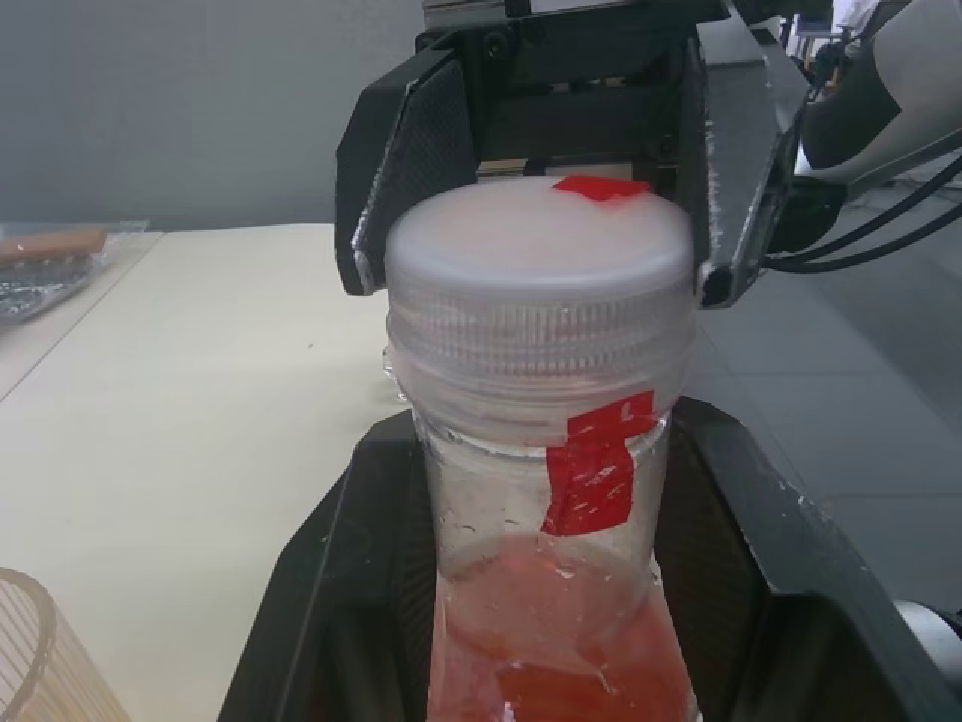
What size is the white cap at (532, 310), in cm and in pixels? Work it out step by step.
True size ≈ 3.3 cm
Endpoints: (389, 315), (693, 305)
Apparent size = √((693 − 389)² + (315 − 305)²) = 304 px
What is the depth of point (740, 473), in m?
0.064
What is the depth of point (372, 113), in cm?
8.6
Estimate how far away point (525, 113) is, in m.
0.120
